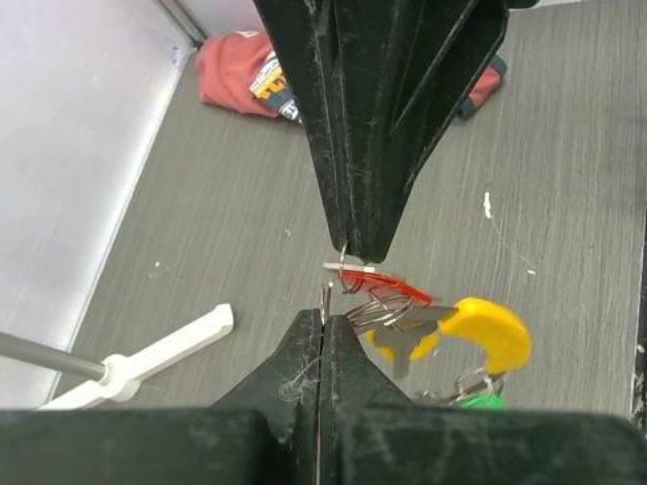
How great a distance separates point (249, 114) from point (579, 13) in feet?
1.49

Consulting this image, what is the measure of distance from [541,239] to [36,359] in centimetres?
55.5

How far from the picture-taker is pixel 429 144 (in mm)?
151

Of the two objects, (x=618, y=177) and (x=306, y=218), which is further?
(x=306, y=218)

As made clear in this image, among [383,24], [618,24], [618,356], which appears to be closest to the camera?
[383,24]

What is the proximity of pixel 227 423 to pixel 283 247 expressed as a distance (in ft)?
2.05

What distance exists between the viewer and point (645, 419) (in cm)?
42.8

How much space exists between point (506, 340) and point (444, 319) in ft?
0.10

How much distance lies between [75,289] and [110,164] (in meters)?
0.20

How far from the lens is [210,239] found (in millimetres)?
717

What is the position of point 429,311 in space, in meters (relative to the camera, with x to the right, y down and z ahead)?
(0.032, 0.021, 0.156)

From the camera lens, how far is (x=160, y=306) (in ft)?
2.31

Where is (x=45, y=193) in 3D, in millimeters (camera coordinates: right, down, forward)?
(-389, -69, 728)

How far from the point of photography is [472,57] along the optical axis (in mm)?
148

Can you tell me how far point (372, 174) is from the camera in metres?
0.13

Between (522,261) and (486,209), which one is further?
(486,209)

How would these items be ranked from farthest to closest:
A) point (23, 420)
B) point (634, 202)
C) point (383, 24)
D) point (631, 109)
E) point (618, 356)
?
1. point (631, 109)
2. point (634, 202)
3. point (618, 356)
4. point (383, 24)
5. point (23, 420)

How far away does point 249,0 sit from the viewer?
851mm

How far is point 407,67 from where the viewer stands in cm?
13.1

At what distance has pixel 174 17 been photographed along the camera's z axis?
0.91 metres

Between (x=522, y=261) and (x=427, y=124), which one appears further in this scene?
(x=522, y=261)

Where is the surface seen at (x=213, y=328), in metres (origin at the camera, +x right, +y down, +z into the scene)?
(-0.134, 0.105, 0.627)

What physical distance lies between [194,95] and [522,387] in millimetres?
671
